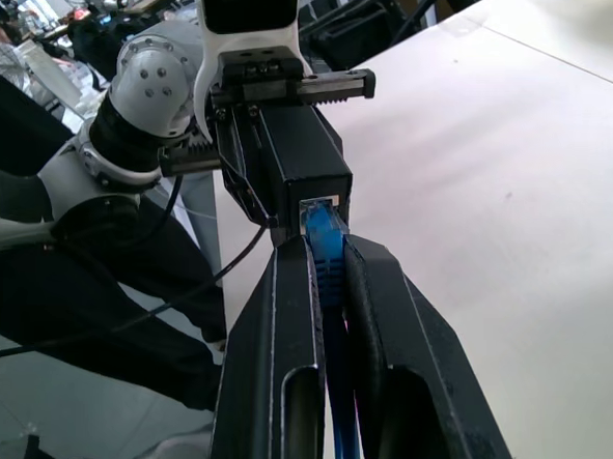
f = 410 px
- Tell me which of the spot at (243, 88) and the spot at (162, 28) is more distant from the lens.
= spot at (162, 28)
- The spot at (380, 322) is how far from the camera, in mm? No need to be exact. Just the number.
= 65
- Find the distance between the spot at (160, 36) and the camera. [mm] No need to be exact. Just the number.
= 237
- Not the pixel distance, the real one: how far is the spot at (56, 202) from the spot at (162, 28), in mm? No need to be exact. Just the number.
= 148
- What's the camera's distance to the spot at (448, 333), in mm? No need to be exact. Just the number.
= 66
- Which is closer to where the photo was taken from, the spot at (56, 202) or the spot at (144, 104)?
= spot at (144, 104)
- How far off is the spot at (160, 36) from the spot at (144, 104), in mm? No need to be exact. Just the number.
= 41
